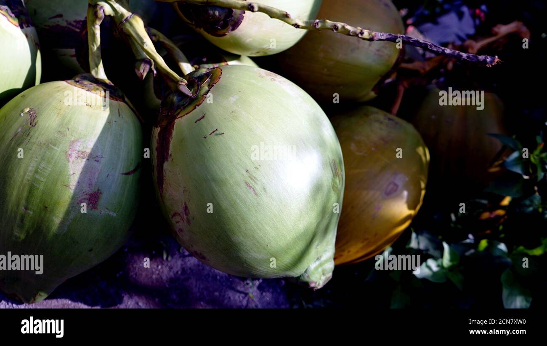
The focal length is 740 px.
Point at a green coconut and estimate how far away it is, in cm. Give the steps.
Position in the image: (251, 175)
Opposite edges: (195, 71), (313, 287)
Apparent size = √((313 - 195)² + (287 - 71)²) = 246 px
True size ≈ 22.0 cm
Depth = focal length · true size / apparent size = 740 · 22.0 / 246 = 66.2 cm
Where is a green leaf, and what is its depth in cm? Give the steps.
Position in the image: (514, 292)
Opposite edges: (503, 272), (523, 308)
Apparent size = √((523 - 503)² + (308 - 272)²) = 41 px
True size ≈ 4.6 cm
Depth = focal length · true size / apparent size = 740 · 4.6 / 41 = 83.0 cm
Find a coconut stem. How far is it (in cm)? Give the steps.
Position in the image: (95, 40)
Opposite edges: (93, 5), (97, 78)
Apparent size = √((97 - 93)² + (78 - 5)²) = 73 px
True size ≈ 6.8 cm
Depth = focal length · true size / apparent size = 740 · 6.8 / 73 = 68.9 cm
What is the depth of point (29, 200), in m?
0.648
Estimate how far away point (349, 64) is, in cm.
83.3
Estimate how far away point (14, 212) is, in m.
0.651
